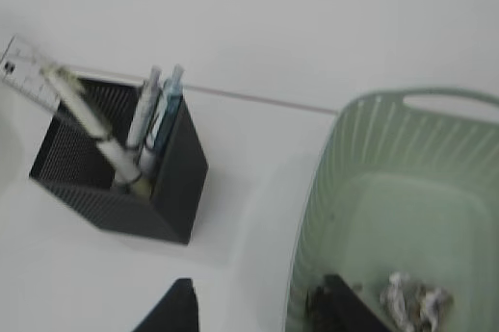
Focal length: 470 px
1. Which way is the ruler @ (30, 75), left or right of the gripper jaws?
left
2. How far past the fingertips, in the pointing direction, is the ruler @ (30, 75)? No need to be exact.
6 inches
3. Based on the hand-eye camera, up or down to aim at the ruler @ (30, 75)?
up
